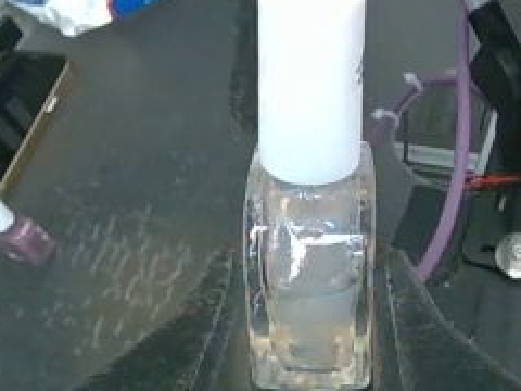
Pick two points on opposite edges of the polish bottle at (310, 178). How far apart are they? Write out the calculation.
Actual size ≈ 2.0 cm
Edge pixels: (248, 178), (372, 178)
Size in pixels = 372 − 248 = 124 px
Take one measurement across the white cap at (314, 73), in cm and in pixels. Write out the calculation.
Actual size ≈ 1.5 cm
Edge pixels: (259, 73), (361, 73)
Size in pixels = 361 − 259 = 102 px
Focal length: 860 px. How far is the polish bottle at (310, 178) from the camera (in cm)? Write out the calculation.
Distance from the camera = focal length × actual size ÷ size in pixels = 860 × 2.0 ÷ 124 = 13.9 cm
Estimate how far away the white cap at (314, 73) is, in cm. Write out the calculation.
Distance from the camera = focal length × actual size ÷ size in pixels = 860 × 1.5 ÷ 102 = 12.6 cm
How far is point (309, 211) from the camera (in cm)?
13.1
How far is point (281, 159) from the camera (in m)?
0.13
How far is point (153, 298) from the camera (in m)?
0.55
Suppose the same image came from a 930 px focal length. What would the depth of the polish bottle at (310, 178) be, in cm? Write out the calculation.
Distance from the camera = focal length × actual size ÷ size in pixels = 930 × 2.0 ÷ 124 = 15.0 cm
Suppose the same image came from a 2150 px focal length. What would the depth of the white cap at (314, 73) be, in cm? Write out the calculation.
Distance from the camera = focal length × actual size ÷ size in pixels = 2150 × 1.5 ÷ 102 = 31.6 cm
